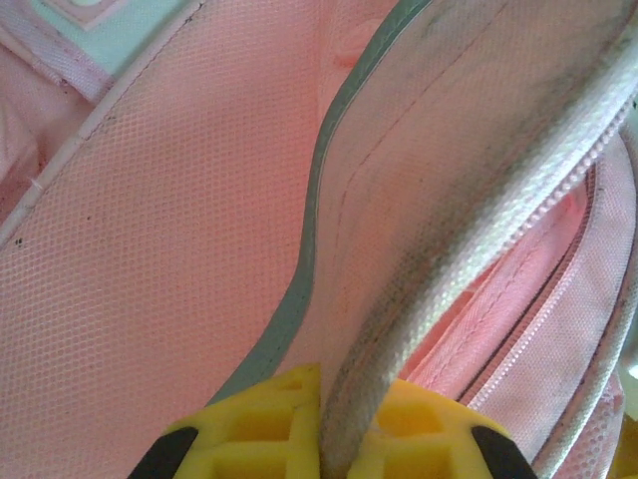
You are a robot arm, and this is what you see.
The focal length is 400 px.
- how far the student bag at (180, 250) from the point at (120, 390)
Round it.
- 6 cm or so.
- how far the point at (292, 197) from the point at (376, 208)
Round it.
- 9 cm or so.
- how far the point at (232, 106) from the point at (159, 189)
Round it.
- 5 cm or so.
